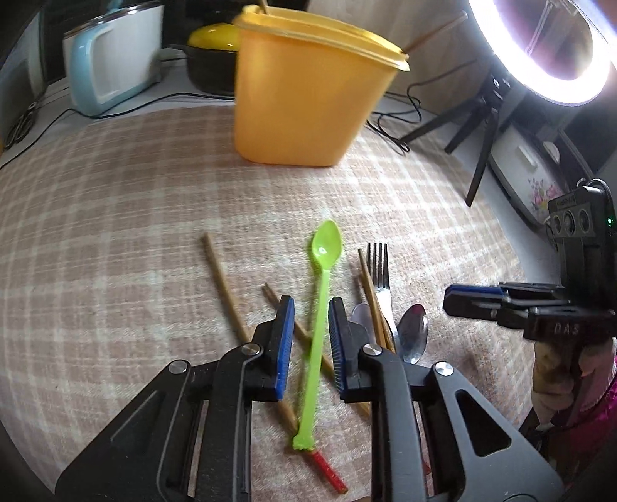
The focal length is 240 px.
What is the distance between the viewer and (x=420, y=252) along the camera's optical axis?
0.740 ft

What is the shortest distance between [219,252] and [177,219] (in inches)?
1.85

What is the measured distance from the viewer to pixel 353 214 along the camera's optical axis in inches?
8.76

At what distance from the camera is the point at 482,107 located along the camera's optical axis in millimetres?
234

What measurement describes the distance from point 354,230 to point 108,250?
0.697ft

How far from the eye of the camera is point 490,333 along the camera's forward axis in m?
0.203

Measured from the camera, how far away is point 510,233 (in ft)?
1.080

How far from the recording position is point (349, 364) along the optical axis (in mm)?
72

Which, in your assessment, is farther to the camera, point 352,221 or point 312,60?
point 352,221

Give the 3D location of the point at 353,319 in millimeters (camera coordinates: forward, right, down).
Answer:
(169, 32, 56)

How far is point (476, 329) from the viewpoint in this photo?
0.200 meters

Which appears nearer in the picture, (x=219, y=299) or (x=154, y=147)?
(x=219, y=299)

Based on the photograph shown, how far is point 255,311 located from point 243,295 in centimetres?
1.4

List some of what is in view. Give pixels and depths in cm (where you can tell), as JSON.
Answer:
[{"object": "fork", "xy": [380, 270], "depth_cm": 19.5}, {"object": "metal spoon", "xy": [413, 332], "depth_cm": 16.5}, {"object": "green spoon", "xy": [323, 309]}, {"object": "worktop", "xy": [115, 232], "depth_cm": 14.5}, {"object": "yellow tub", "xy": [305, 97], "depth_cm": 15.7}]

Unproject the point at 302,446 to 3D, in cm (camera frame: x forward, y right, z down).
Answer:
(10.9, -0.4, 12.7)

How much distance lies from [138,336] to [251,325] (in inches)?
3.18

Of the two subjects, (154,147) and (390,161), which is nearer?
(154,147)

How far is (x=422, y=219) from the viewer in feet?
0.827
